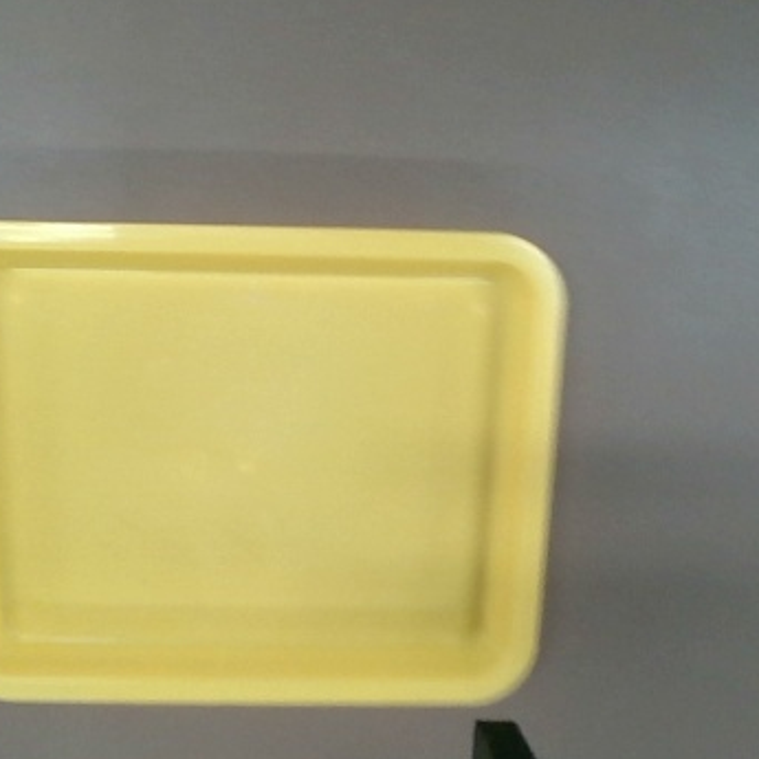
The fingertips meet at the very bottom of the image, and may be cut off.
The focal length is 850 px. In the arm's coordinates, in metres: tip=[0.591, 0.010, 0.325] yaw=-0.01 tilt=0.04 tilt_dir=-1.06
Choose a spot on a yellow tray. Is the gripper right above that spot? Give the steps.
Yellow tray: pixel (247, 458)
Going straight down, the gripper lands at: (254, 451)
Offset right in the picture ≈ -0.004 m
Offset up in the picture ≈ -0.004 m
Picture right, in the arm's axes = (cos(yaw), sin(yaw)) = (cos(-0.01), sin(-0.01)) = (1.000, -0.010)
Picture up, in the arm's axes = (-sin(yaw), cos(yaw)) = (0.010, 1.000)
Move = offset right · picture right + offset up · picture up = -0.004 · (1.000, -0.010) + (-0.004) · (0.010, 1.000) = (-0.004, -0.004) m
Target = tip + move = (0.591, 0.010) + (-0.004, -0.004) = (0.587, 0.006) m
Length of the move = √((-0.004)² + (-0.004)²) = 0.006 m
Lined up (within 0.02 m)? 0.006 < 0.02, so yes
